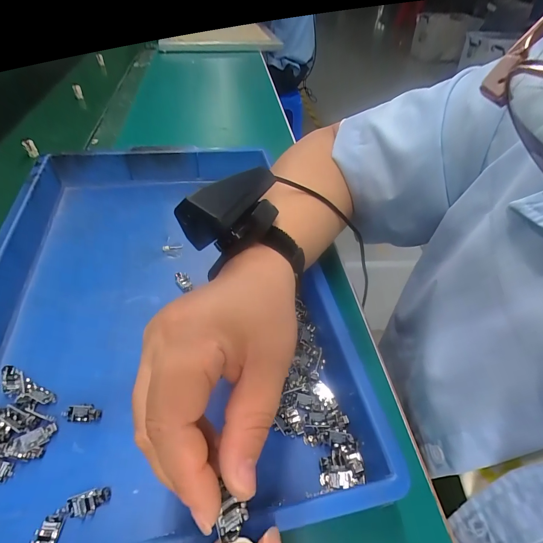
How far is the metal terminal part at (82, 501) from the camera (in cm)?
20.0
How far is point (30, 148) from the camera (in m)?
0.489
